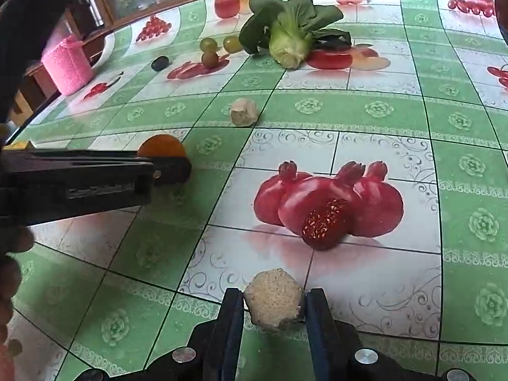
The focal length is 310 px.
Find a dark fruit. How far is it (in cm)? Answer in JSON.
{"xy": [327, 223], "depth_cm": 15.2}
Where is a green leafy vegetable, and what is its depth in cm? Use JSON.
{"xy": [288, 27], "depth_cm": 28.2}
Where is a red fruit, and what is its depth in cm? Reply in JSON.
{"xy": [379, 216], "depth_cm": 16.3}
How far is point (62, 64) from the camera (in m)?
0.407
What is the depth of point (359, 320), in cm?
13.1
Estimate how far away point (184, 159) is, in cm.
19.9
